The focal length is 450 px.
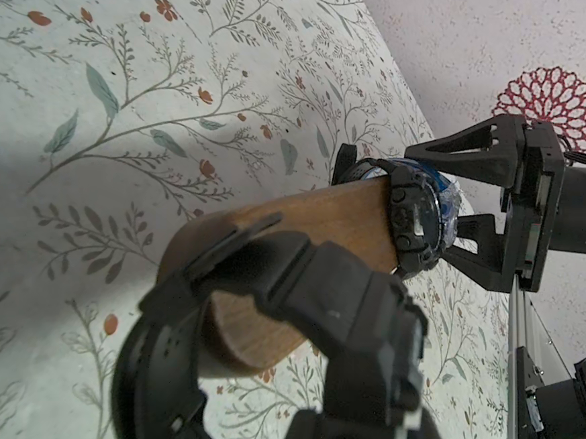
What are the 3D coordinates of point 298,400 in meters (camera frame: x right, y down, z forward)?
(0.005, 0.089, 0.253)

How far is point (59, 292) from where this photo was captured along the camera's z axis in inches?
7.20

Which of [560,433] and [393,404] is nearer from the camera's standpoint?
[393,404]

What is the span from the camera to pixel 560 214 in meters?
0.252

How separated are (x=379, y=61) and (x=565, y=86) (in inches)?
13.01

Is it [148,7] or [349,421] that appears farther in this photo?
[148,7]

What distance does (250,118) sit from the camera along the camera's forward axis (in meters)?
0.307

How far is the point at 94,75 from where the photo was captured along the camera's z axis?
22.8 centimetres

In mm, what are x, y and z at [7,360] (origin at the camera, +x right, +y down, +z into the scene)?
(-87, 40, 164)

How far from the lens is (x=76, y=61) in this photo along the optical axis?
0.223 metres

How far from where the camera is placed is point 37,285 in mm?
179

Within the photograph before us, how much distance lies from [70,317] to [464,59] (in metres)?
0.732

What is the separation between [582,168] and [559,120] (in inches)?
21.11

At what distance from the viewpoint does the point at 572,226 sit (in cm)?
25.3

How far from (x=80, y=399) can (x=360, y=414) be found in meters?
0.133

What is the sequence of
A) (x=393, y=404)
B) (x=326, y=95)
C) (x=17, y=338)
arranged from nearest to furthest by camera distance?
(x=393, y=404) → (x=17, y=338) → (x=326, y=95)

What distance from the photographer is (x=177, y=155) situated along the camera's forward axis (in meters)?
0.248

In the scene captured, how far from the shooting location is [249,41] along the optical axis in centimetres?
34.7

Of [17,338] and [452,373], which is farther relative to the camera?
[452,373]

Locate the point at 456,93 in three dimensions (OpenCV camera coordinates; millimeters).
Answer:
(294, -214, 763)

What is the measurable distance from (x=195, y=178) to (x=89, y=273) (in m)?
0.075

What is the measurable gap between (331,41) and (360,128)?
0.310ft

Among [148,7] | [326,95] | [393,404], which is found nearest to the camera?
[393,404]
